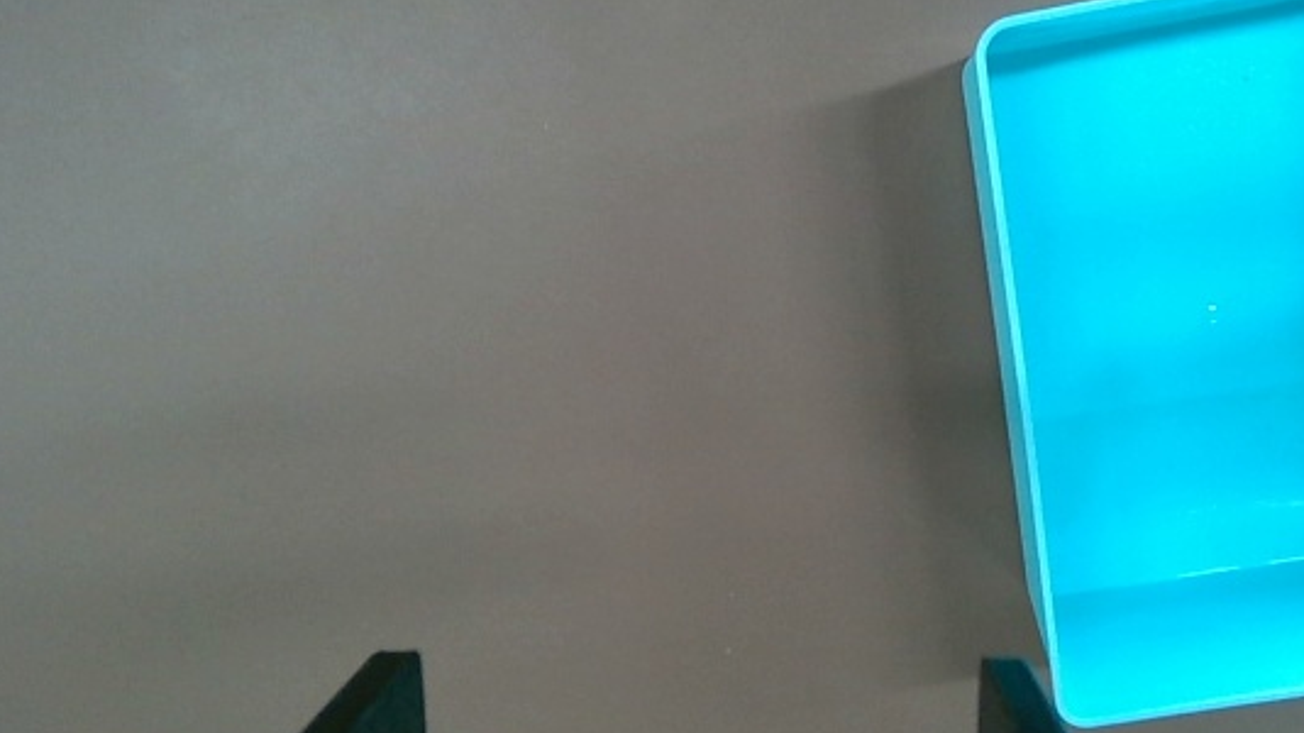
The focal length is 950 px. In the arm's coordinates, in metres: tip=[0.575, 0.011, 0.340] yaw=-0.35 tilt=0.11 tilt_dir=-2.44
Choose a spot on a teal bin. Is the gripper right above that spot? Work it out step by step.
Teal bin: at (1263, 186)
Where the gripper would land: (780, 312)
Gap right in the picture ≈ 0.245 m
Gap up in the picture ≈ 0.064 m
Picture right, in the arm's axes = (cos(yaw), sin(yaw)) = (cos(-0.35), sin(-0.35)) = (0.939, -0.343)
Picture up, in the arm's axes = (-sin(yaw), cos(yaw)) = (0.343, 0.939)
Move = gap right × picture right + gap up × picture up = 0.245 × (0.939, -0.343) + 0.064 × (0.343, 0.939) = (0.252, -0.024) m
Goal = tip + move = (0.575, 0.011) + (0.252, -0.024) = (0.827, -0.013) m
Distance to move = √(0.252² + (-0.024)²) = 0.253 m
Lined up (within 0.02 m)? 0.253 ≥ 0.02, so no
